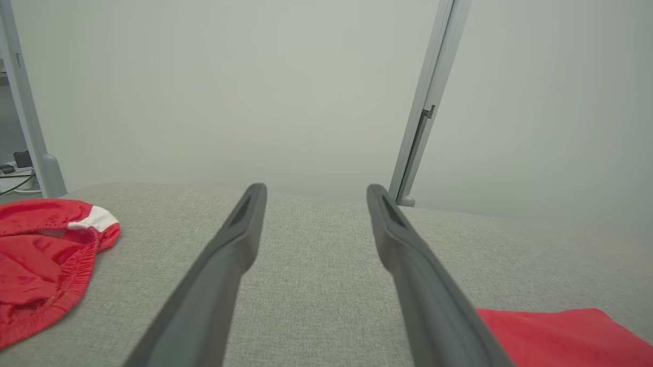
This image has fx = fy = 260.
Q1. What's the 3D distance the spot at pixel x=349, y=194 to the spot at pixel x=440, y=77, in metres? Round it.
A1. 0.38m.

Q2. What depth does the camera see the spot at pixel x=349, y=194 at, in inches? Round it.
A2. 30in.

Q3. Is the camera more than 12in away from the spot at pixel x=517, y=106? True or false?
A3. True.

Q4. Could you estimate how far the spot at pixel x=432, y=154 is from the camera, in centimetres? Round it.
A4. 71cm.

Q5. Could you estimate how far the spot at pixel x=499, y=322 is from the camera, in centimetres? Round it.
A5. 24cm.

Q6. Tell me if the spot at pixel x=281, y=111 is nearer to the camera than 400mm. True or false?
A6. False.

